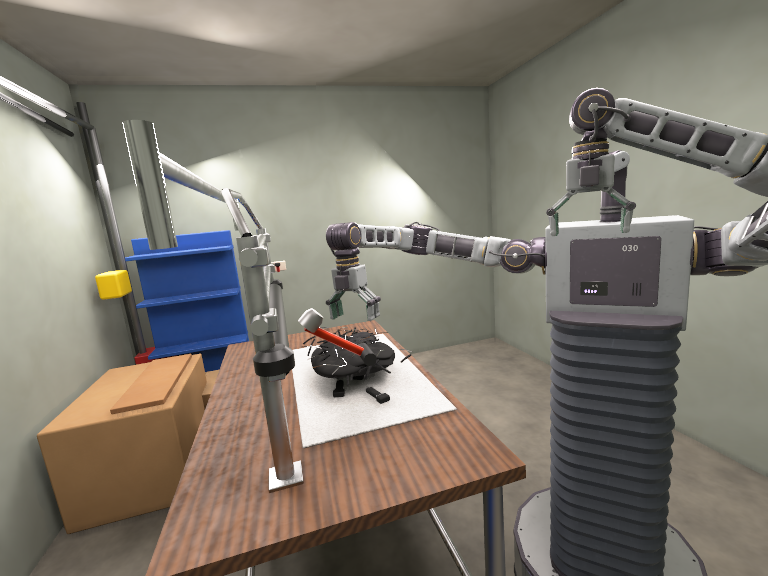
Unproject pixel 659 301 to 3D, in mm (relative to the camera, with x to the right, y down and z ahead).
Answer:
(735, 36, 986)

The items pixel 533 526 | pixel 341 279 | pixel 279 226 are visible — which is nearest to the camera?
pixel 341 279

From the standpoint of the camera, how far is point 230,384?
71.57 inches

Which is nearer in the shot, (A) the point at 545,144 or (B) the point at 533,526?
(B) the point at 533,526

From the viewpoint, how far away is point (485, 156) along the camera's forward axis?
3748 millimetres

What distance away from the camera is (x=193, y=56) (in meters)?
2.449

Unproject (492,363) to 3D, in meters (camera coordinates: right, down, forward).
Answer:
(1.023, 0.712, 3.481)

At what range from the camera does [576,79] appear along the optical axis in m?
2.632

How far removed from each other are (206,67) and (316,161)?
103.6 cm

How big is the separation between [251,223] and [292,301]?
78.3 cm

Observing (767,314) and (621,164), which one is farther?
(767,314)

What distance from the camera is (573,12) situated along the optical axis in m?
2.319

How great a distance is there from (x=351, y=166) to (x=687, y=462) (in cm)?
315.9

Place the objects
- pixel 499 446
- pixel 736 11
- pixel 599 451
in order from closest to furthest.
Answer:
pixel 599 451 < pixel 499 446 < pixel 736 11

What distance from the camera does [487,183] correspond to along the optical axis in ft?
12.484

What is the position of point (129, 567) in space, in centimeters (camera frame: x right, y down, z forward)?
(-116.2, 127.6, 168.7)

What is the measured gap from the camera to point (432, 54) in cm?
276.1

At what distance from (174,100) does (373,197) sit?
5.811 feet

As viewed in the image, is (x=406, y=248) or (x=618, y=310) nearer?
(x=618, y=310)

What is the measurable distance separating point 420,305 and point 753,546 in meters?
2.716

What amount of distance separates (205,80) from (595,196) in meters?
3.049

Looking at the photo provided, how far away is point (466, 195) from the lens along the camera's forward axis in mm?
3761

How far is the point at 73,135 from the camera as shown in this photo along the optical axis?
2565 mm
